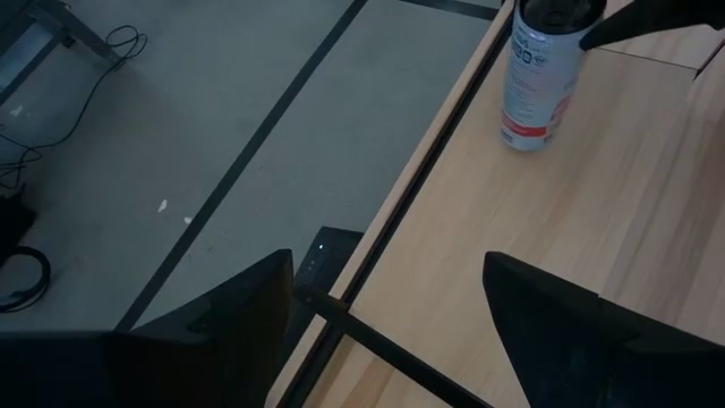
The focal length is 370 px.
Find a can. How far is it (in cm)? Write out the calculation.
Pixel: (547, 54)
Edges: (507, 69), (577, 79)
Span in the image = sqrt((577 - 507)^2 + (79 - 69)^2) = 71 px
Actual span: about 5.3 cm
Distance = focal length * actual span / span in the image = 370 * 5.3 / 71 = 27.6 cm
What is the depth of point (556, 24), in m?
0.252
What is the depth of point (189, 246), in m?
1.540
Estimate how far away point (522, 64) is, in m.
0.282
